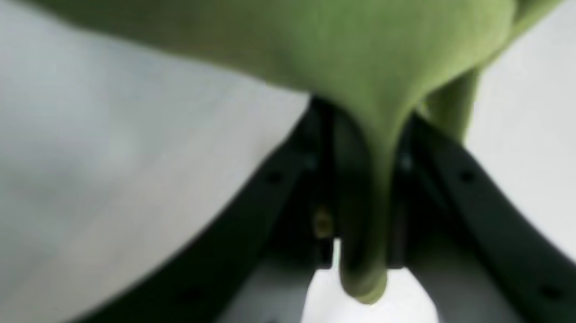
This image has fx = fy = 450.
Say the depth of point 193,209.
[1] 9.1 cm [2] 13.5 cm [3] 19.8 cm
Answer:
[3] 19.8 cm
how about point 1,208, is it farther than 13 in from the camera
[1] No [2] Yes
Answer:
[1] No
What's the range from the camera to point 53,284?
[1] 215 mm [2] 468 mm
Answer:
[1] 215 mm
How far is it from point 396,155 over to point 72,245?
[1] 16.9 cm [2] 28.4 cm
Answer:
[1] 16.9 cm
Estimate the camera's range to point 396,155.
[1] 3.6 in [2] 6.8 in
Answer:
[1] 3.6 in
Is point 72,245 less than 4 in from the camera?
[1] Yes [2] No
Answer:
[2] No
